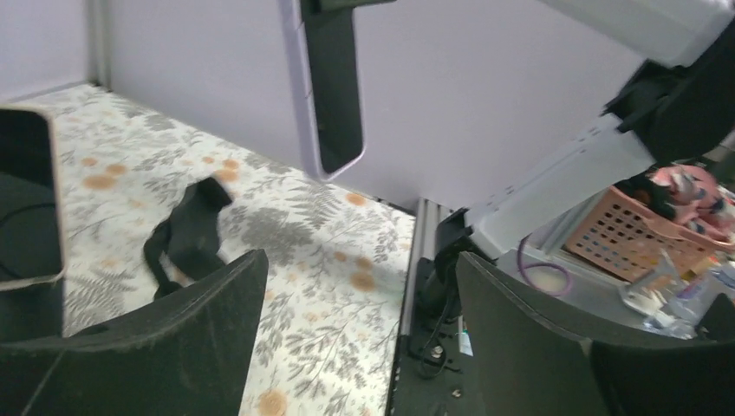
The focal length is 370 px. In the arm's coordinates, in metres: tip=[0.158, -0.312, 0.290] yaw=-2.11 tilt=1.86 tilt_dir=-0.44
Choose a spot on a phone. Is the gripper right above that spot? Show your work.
Phone: pixel (31, 237)
Where the gripper would land: below the image
Error right in the image ≈ -0.240 m
Error up in the image ≈ 0.136 m
Image right, in the arm's axes = (cos(yaw), sin(yaw)) = (cos(-2.11), sin(-2.11)) = (-0.513, -0.858)
Image up, in the arm's axes = (-sin(yaw), cos(yaw)) = (0.858, -0.513)
Move = error right × image right + error up × image up = -0.240 × (-0.513, -0.858) + 0.136 × (0.858, -0.513) = (0.240, 0.136) m
New position = tip + move = (0.158, -0.312) + (0.240, 0.136) = (0.398, -0.176) m
Distance to move = √(0.240² + 0.136²) = 0.276 m
Lined up (within 0.02 m)? 0.276 ≥ 0.02, so no
